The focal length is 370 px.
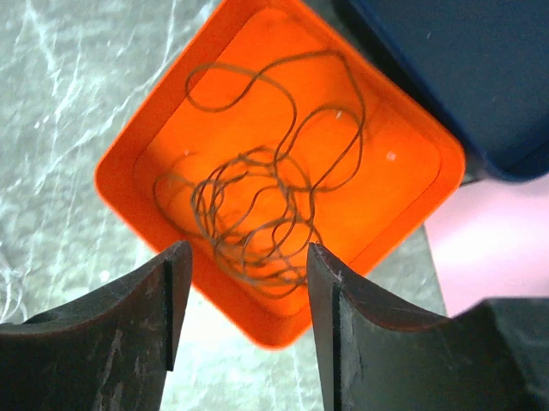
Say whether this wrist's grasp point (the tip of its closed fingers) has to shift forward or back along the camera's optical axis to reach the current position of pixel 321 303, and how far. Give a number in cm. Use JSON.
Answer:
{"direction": "back", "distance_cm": 4.4}

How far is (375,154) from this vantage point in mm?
279

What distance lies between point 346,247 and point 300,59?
147 millimetres

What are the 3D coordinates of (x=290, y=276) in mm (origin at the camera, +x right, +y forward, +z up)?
(12, 301, -58)

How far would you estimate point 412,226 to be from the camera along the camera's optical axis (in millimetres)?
232

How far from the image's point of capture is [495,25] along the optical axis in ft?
0.847

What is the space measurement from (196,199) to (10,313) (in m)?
0.226

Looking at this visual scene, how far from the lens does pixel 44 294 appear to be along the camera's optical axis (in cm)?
34.1

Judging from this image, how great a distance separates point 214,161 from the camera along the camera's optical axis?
0.976ft

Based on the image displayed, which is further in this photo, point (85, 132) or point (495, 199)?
point (85, 132)

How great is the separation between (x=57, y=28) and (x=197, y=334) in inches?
11.25

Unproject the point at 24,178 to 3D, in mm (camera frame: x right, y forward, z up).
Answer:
(-226, 326, 24)

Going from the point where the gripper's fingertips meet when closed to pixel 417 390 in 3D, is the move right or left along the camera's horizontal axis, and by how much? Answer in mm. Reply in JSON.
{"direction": "right", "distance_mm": 29}

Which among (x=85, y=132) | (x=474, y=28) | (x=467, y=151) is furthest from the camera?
(x=85, y=132)

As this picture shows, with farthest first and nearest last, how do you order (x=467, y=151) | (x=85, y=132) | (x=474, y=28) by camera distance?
(x=85, y=132) > (x=474, y=28) > (x=467, y=151)

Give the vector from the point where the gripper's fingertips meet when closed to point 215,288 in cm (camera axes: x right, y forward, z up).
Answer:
(-3.4, 12.7, -4.4)

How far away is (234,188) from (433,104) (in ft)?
0.506

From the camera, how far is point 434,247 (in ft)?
0.931

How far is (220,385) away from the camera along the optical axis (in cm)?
32.7

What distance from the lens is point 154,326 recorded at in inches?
3.69

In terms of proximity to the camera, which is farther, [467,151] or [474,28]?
[474,28]

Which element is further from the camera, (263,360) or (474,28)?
(263,360)

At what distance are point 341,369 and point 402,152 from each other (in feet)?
0.741

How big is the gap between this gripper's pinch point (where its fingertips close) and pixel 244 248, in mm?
154

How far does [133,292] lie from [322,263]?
5.4 centimetres

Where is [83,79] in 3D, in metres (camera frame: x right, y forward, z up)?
(-0.161, 0.305, 0.106)

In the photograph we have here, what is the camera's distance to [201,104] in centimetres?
29.2
